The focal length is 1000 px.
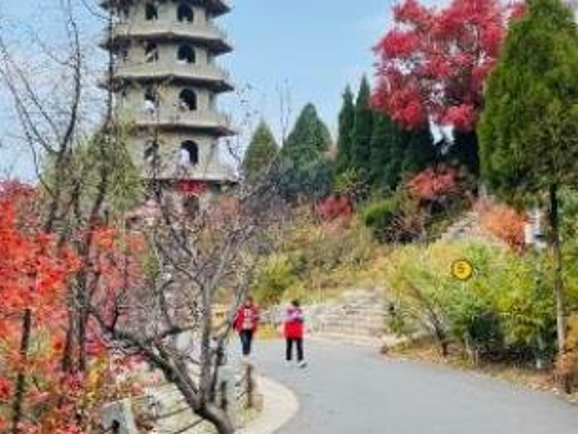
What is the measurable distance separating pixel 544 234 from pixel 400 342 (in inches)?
234

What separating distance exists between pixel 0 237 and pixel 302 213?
91.6ft

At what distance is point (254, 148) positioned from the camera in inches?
1411

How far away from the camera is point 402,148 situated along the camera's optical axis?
3808 cm

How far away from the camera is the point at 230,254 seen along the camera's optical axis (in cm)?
1305

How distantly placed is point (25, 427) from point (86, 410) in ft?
6.70

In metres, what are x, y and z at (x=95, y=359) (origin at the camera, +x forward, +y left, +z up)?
(12.58, 2.42, -1.77)

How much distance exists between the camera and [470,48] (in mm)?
33741

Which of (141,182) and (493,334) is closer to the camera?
(141,182)

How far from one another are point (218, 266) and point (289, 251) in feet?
71.5

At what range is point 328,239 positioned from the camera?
113 ft

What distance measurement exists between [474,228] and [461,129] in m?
3.69

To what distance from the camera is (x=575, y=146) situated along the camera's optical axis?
49.5ft

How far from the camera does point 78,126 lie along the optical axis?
1161 centimetres

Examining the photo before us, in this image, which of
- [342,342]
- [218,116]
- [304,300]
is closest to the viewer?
[342,342]

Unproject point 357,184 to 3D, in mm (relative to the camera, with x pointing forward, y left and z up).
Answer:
(38824, -2654, 1263)

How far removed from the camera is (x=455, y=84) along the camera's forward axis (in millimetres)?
34215

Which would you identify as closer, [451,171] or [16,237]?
[16,237]

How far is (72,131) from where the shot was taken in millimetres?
11525

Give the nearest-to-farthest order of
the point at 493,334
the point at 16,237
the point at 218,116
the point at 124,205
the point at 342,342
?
the point at 16,237, the point at 124,205, the point at 493,334, the point at 342,342, the point at 218,116

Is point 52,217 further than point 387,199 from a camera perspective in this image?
No

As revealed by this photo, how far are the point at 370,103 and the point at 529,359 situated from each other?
19.2m

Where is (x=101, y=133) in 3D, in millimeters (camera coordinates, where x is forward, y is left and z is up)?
(11687, 2215, 984)
